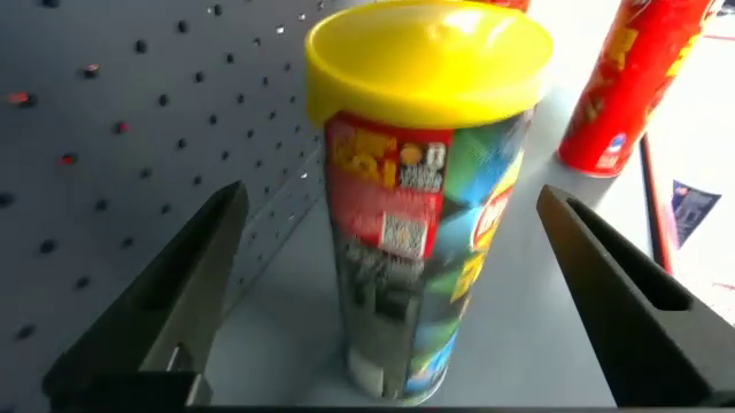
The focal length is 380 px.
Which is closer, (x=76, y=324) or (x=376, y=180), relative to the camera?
(x=376, y=180)

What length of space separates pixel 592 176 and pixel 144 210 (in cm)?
37.7

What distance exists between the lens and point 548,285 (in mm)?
273

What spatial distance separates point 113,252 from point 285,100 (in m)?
0.151

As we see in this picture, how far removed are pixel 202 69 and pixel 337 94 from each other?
0.131 m

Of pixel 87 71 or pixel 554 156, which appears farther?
pixel 554 156

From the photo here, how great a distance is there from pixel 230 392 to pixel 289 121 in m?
0.188

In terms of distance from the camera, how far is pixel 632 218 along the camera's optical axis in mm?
322

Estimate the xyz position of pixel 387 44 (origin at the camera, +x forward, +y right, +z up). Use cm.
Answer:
(9.5, 0.5, 4.4)

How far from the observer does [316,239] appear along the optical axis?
31.7 centimetres

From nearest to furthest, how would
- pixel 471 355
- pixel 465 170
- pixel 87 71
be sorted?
pixel 465 170 < pixel 87 71 < pixel 471 355

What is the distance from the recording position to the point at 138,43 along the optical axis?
0.516ft

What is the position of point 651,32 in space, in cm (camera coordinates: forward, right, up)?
(28.0, 21.5, 14.0)

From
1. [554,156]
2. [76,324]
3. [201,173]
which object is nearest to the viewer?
[76,324]

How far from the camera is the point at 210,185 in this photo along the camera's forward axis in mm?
219

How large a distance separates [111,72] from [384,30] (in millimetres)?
119

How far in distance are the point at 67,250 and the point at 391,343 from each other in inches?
5.56

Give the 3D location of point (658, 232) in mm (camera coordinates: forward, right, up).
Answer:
(309, 242, -12)

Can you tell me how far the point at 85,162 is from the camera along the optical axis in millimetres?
150

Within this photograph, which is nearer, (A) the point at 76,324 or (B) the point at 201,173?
(A) the point at 76,324

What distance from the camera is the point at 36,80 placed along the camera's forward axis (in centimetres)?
12.8

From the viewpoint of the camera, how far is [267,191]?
0.275 m

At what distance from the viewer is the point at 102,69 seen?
0.479 ft
